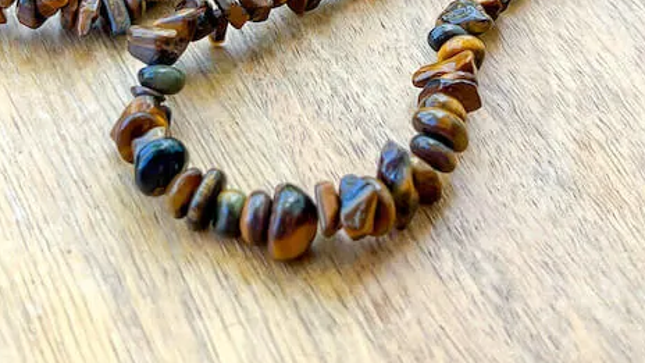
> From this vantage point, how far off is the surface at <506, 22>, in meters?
I'd estimate 0.262 meters.
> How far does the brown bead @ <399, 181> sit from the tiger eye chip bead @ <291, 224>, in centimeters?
Around 1.6 centimeters, point to point.
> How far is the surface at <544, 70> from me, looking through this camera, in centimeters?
I'd say 25.5 centimeters.
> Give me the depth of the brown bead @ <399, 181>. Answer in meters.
Roughly 0.232 meters.
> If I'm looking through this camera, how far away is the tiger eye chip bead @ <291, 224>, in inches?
The tiger eye chip bead @ <291, 224> sits about 9.0 inches away.
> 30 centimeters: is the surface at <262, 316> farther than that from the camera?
no
